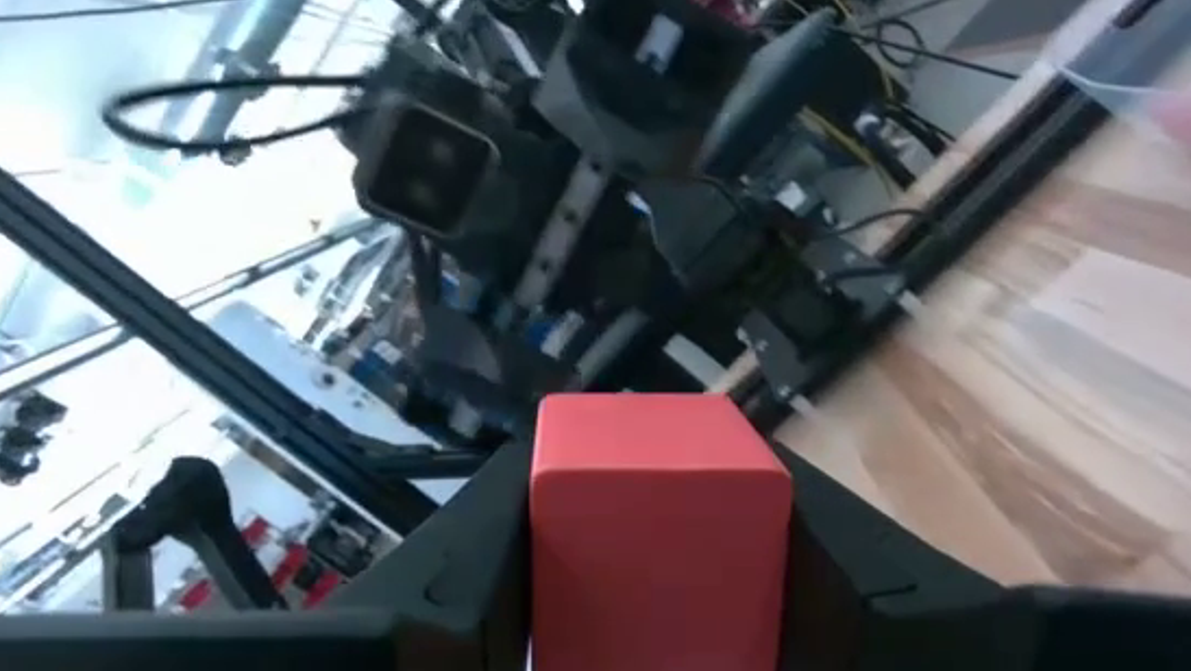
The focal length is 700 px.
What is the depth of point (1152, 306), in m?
0.333
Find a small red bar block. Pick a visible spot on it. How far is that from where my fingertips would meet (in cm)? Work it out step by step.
Where the fingertips would meet: pixel (625, 474), depth ≈ 10.9 cm
Small red bar block: pixel (660, 504), depth ≈ 7.7 cm
Forward = object depth − fingertip depth = 7.7 − 10.9 = -3.2 cm
Right of the fingertips ≈ 0.1 cm
Down from the fingertips ≈ -0.2 cm
Total distance = √(forward² + right² + down²) = √((-3.2)² + 0.1² + (-0.2)²) = 3.2 cm
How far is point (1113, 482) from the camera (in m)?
0.289
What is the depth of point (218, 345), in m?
0.599
